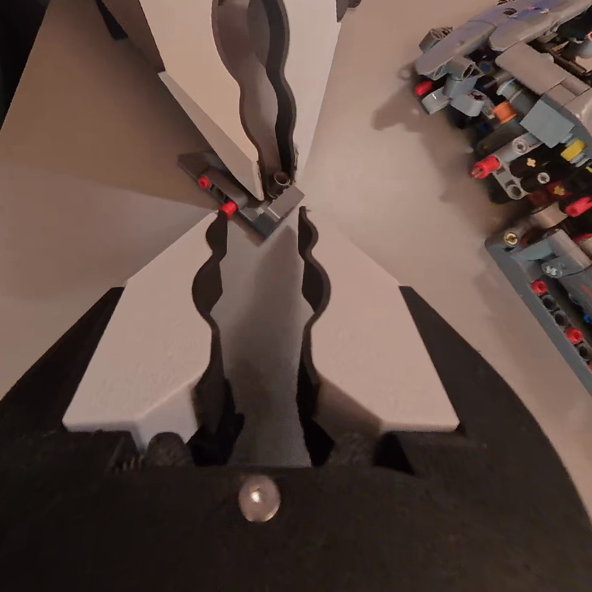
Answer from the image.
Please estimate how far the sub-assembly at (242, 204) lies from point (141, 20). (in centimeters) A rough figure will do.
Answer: 7cm
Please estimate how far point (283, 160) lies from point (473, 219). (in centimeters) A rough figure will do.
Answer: 10cm
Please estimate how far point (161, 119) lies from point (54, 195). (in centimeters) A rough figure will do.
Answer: 6cm
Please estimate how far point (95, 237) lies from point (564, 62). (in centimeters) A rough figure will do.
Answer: 22cm
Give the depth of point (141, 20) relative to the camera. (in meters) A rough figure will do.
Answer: 0.09m
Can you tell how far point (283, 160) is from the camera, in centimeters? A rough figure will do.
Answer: 15cm
